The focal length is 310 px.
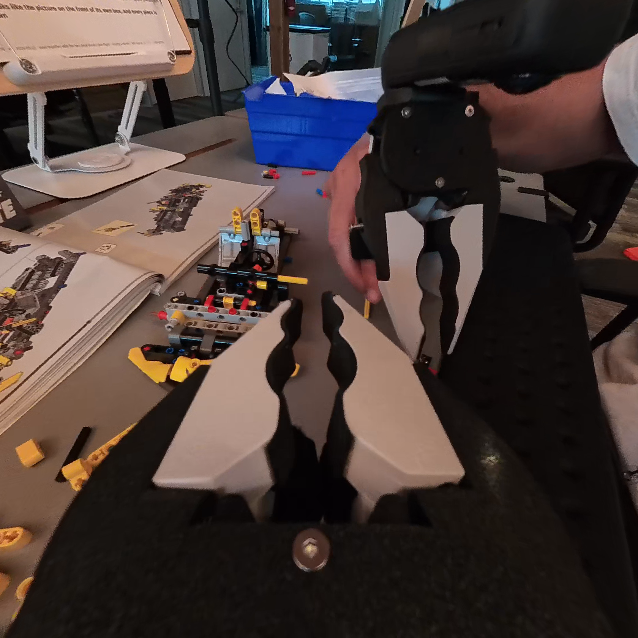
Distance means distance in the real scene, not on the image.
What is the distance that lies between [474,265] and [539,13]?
0.127 m

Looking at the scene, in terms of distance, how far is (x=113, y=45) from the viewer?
39.9 cm

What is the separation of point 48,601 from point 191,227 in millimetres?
377

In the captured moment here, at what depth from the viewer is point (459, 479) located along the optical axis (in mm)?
63

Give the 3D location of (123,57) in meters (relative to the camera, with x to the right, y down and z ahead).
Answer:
(-0.242, -0.322, 0.396)

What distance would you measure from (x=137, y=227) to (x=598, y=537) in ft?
1.504

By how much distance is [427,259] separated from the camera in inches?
9.86

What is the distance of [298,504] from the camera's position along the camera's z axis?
0.522 ft

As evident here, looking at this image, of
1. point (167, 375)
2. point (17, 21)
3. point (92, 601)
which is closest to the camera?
point (92, 601)

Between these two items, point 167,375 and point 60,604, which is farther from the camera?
point 167,375

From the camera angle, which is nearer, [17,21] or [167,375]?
[167,375]

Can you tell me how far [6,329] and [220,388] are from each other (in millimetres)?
252

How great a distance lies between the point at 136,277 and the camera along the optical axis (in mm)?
263

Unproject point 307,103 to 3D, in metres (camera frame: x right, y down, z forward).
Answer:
(-0.018, -0.319, 0.478)

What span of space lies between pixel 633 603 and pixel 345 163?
0.906 feet

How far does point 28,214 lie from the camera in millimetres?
378

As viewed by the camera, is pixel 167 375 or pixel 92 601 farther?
pixel 167 375

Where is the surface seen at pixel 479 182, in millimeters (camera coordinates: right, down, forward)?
(100, -85, 199)

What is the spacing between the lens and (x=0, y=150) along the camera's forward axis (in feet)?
5.035

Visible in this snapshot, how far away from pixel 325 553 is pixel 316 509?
127 millimetres

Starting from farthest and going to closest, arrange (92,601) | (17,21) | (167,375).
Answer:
(17,21), (167,375), (92,601)

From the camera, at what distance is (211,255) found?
13.15 inches

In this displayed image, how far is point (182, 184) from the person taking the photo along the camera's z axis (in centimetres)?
46.7
